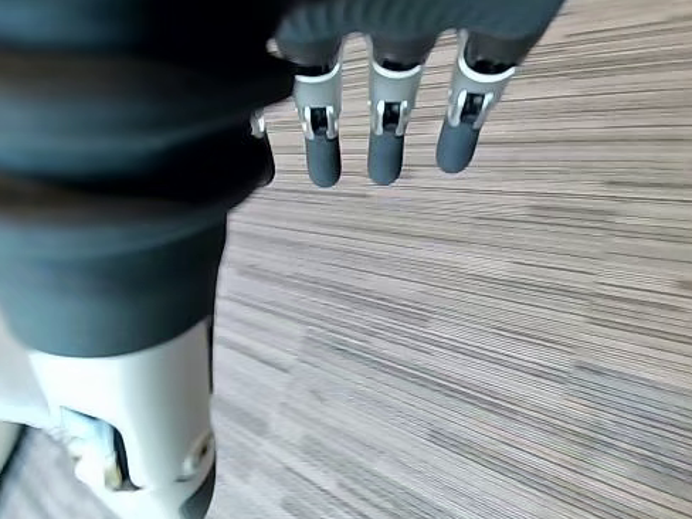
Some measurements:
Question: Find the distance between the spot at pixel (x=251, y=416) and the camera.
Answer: 790 mm.

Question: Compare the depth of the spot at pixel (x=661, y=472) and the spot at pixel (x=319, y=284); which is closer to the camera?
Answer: The spot at pixel (x=661, y=472).

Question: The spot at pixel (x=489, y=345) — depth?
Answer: 628 mm.

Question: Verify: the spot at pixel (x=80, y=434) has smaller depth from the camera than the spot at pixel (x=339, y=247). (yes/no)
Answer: Yes.

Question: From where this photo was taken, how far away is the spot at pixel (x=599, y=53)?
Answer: 690 mm.

